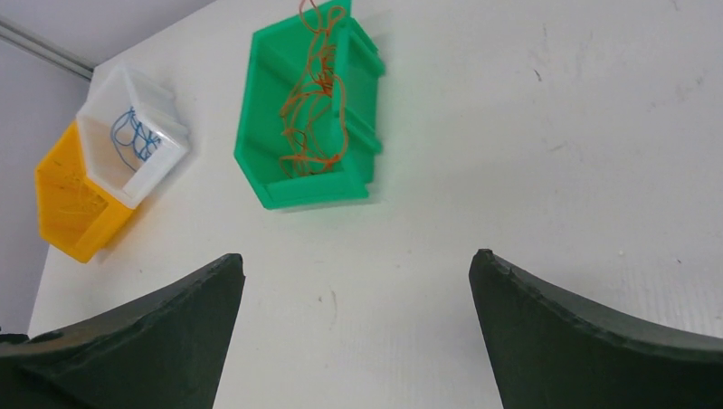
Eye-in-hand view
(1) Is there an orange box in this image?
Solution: yes
